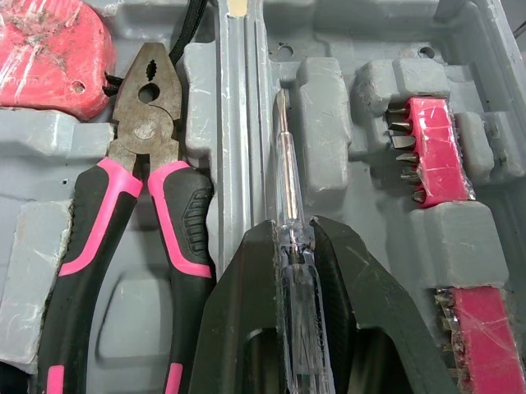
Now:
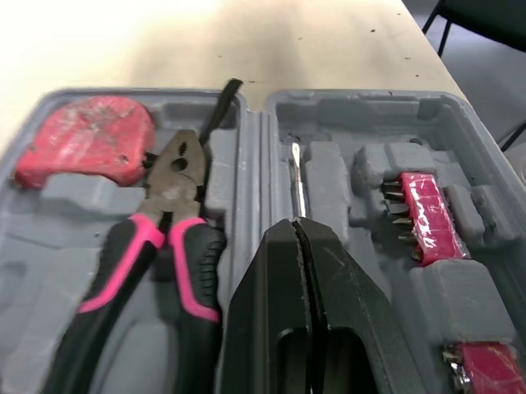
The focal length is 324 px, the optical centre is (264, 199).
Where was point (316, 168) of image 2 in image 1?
[313, 94]
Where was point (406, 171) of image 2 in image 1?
[415, 96]
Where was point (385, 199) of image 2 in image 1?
[388, 129]
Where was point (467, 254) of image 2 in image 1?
[472, 194]
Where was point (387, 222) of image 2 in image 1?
[389, 156]
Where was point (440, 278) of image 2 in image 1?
[442, 223]
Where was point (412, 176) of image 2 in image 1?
[421, 103]
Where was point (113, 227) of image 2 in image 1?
[81, 176]
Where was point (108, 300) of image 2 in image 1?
[89, 261]
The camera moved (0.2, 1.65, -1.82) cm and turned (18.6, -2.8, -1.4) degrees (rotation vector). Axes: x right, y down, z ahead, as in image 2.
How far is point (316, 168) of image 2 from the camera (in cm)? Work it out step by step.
Same point in image 1: (313, 94)
Lens distortion: small
Without the rotation = (313, 94) rotated by (-18.6, 2.8, 1.4) degrees = (328, 204)
Shift in y = 204 - 168 = 36 px
Pixels from centre = 204 - 199 = 5 px
Depth = (focal length * move down - pixels from centre * move ahead) / shift = (324 * 1.65 - 5 * (-1.82)) / 36 = (534.6 - (-9.1)) / 36 = 543.7 / 36 = 15.1 cm
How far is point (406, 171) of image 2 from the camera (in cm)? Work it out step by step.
Same point in image 1: (415, 96)
Lens distortion: small
Without the rotation = (415, 96) rotated by (-18.6, 2.8, 1.4) degrees = (428, 207)
Shift in y = 207 - 171 = 36 px
Pixels from centre = 207 - 199 = 8 px
Depth = (focal length * move down - pixels from centre * move ahead) / shift = (324 * 1.65 - 8 * (-1.82)) / 36 = (534.6 - (-14.56)) / 36 = 549.16 / 36 = 15.3 cm
